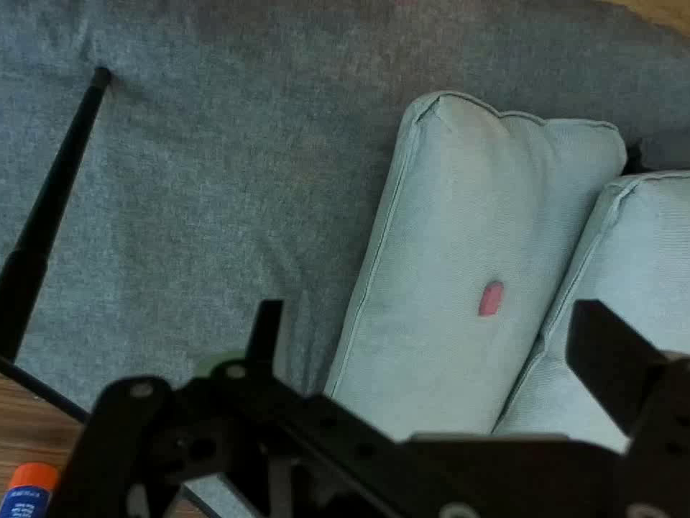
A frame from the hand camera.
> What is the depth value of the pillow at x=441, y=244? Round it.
It's roughly 0.68 m from the lens.
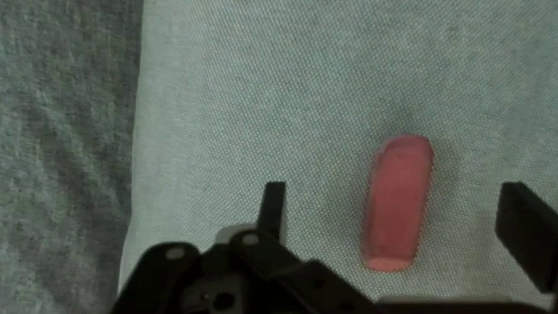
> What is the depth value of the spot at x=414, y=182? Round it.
It's roughly 0.17 m from the lens.
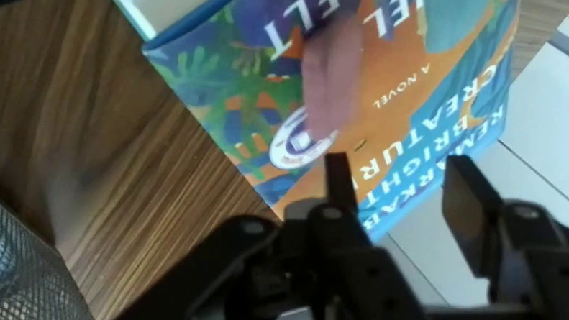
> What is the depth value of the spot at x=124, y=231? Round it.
It's roughly 0.26 m from the lens.
